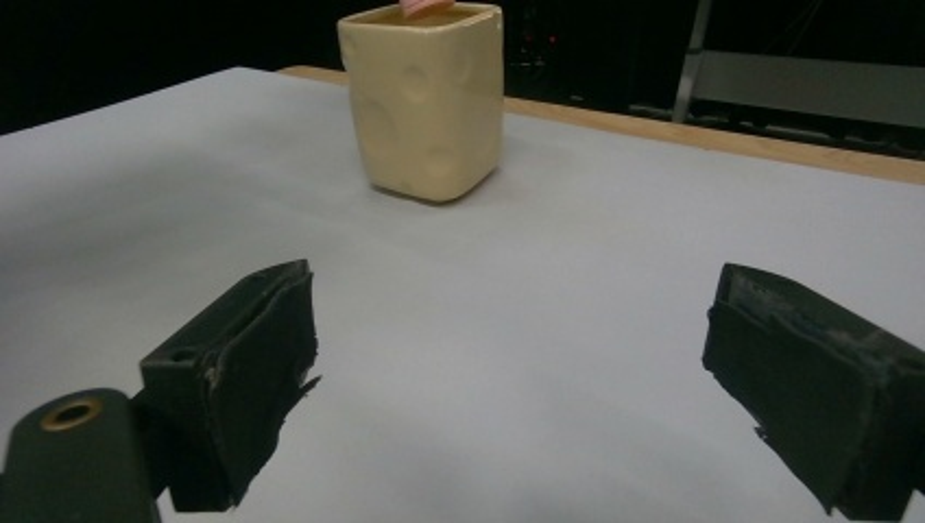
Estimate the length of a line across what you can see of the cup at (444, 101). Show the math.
Actual size ≈ 9.9 cm
Edge pixels: (352, 105), (502, 100)
Apparent size = √((502 − 352)² + (105 − 100)²) = 150 px
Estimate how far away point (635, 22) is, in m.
1.53
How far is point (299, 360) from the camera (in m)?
0.09
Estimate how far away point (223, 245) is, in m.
0.29
